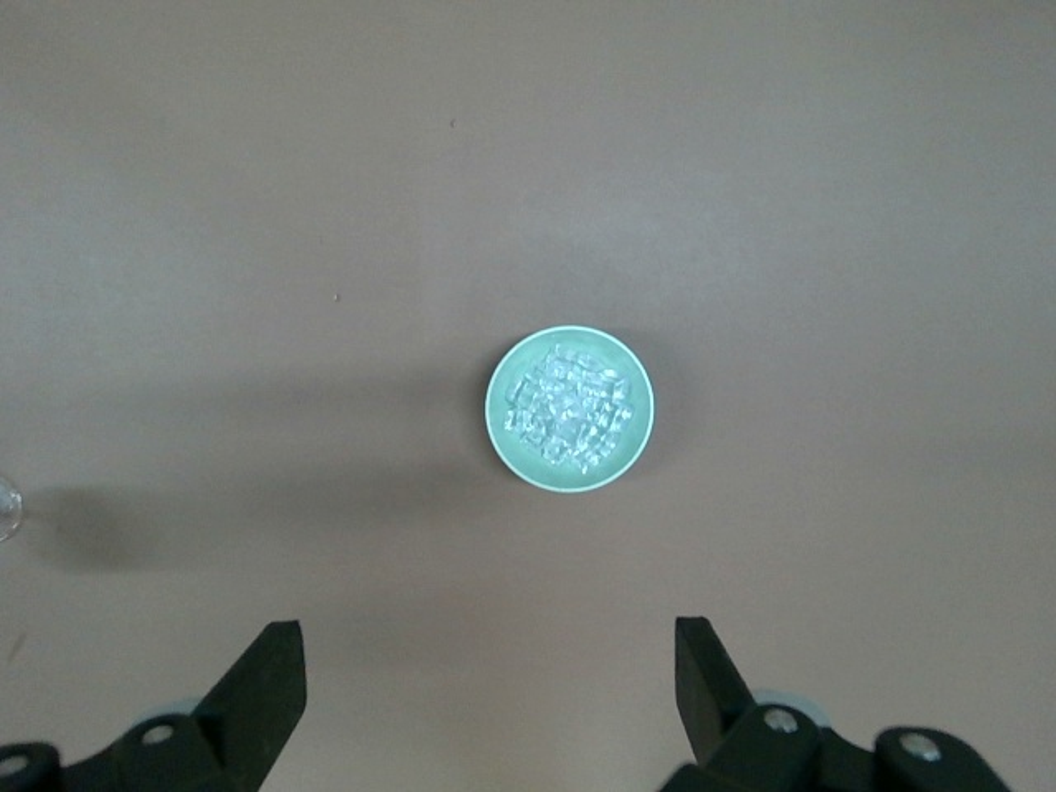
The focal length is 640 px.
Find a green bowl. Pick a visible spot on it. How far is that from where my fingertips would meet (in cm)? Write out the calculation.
Where the fingertips would meet: at (489, 631), depth: about 16.4 cm
Green bowl: at (611, 353), depth: about 53.6 cm
Forward = object depth - fingertip depth = 53.6 - 16.4 = 37.2 cm
Right of the fingertips: about 7.7 cm
Down from the fingertips: about -9.7 cm
Distance = sqrt(forward^2 + right^2 + down^2) = sqrt(37.2^2 + 7.7^2 + (-9.7)^2) = 39.2 cm
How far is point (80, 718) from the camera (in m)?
0.614
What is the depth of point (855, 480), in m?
0.579
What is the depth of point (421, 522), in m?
0.584
